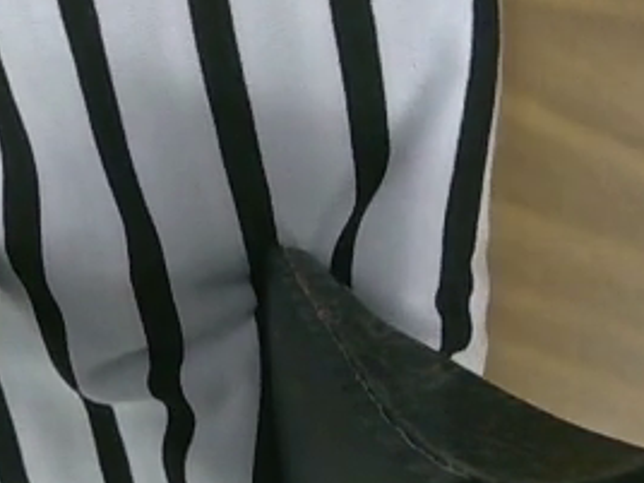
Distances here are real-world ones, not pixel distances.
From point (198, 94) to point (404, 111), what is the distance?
0.101ft

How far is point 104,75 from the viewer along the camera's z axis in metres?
0.142

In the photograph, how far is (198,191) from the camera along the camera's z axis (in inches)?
5.79

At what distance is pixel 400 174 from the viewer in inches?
5.60

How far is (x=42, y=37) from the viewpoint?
5.57 inches

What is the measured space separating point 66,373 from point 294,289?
0.058m

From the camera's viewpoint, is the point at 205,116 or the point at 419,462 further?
the point at 205,116

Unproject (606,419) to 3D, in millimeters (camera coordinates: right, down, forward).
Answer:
(42, 27, 155)

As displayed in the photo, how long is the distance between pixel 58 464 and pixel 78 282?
0.118ft

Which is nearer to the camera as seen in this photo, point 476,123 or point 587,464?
point 587,464

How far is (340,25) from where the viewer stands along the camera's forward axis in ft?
0.448

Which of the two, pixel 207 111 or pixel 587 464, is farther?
pixel 207 111

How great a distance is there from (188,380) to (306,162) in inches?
1.69

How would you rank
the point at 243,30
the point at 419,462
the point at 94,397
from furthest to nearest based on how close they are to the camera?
the point at 94,397
the point at 243,30
the point at 419,462

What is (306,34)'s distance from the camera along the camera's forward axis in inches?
5.40

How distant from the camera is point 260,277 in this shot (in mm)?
151

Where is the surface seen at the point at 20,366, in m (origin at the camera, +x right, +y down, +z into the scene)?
(-0.053, 0.022, 0.160)

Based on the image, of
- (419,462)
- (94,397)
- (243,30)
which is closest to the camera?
(419,462)

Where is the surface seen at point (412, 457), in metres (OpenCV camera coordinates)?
(0.006, 0.016, 0.072)

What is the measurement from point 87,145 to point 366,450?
0.274 ft

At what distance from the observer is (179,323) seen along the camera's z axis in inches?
6.10

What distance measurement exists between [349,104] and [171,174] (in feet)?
0.098

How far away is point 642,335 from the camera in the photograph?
0.150 metres
